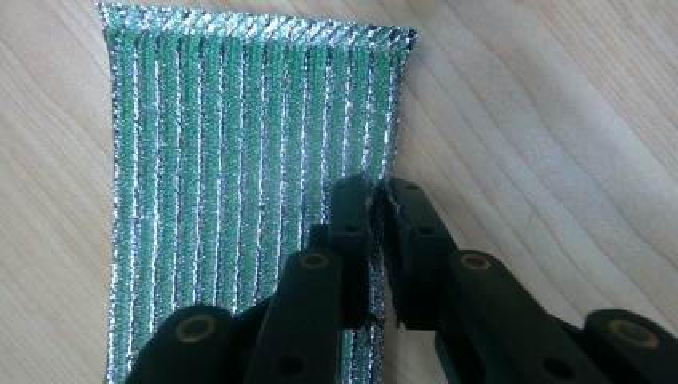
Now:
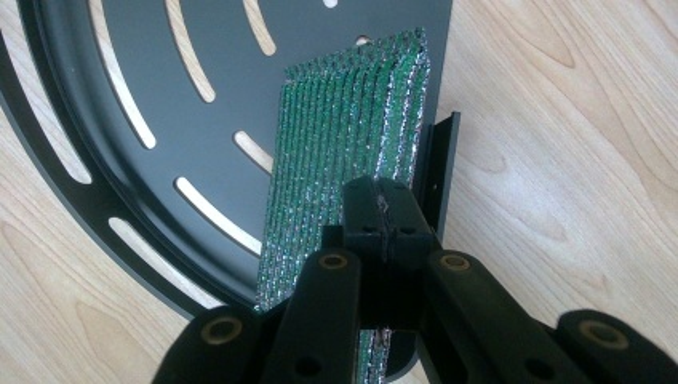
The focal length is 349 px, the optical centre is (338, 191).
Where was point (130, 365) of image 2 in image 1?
[38, 44]
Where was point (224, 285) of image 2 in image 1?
out of view
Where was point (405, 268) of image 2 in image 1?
on the gripper
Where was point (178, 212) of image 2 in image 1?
out of view
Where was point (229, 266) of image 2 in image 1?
out of view
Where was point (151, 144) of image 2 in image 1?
out of view
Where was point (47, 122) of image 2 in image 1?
out of view
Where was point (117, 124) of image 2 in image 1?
out of view
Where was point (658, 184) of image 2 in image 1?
out of view
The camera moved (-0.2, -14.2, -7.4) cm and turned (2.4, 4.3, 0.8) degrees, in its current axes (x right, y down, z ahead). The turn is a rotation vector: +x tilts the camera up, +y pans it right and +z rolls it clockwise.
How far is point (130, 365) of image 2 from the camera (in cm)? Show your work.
In image 1: (38, 44)
Lens distortion: small
Corrected for the turn = (38, 44) rotated by (-2.4, -4.3, -0.8) degrees = (-7, 56)
Shift in y = 56 − 365 = -309 px
Pixels from centre = 56 − 191 = -135 px
Depth = (focal length × move down − pixels from centre × move ahead) / shift = (349 × (-14.2) − (-135) × (-7.4)) / (-309) = (-4955.8 − 999) / (-309) = -5954.8 / (-309) = 19.3 cm
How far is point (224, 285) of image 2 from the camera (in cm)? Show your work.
In image 1: out of view, so can't triangulate
Depth by eye ≈ 18.5 cm
